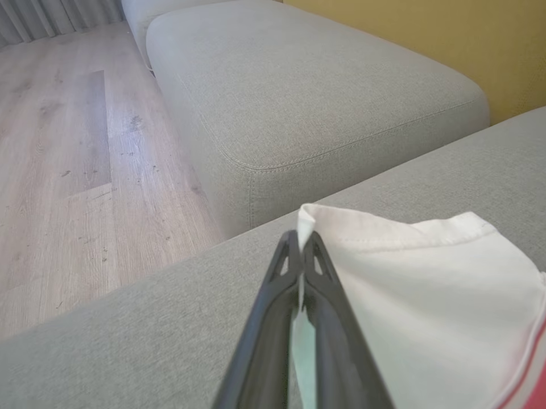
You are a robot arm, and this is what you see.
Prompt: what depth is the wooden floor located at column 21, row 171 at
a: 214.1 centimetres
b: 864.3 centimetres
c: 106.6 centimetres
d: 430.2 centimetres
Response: c

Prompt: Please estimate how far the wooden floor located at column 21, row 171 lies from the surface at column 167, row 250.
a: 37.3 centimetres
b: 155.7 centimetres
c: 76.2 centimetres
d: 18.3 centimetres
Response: c

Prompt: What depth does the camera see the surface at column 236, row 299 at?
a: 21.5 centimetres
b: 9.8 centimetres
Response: a

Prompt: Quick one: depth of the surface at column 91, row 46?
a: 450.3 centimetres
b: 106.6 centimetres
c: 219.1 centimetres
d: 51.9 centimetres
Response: c

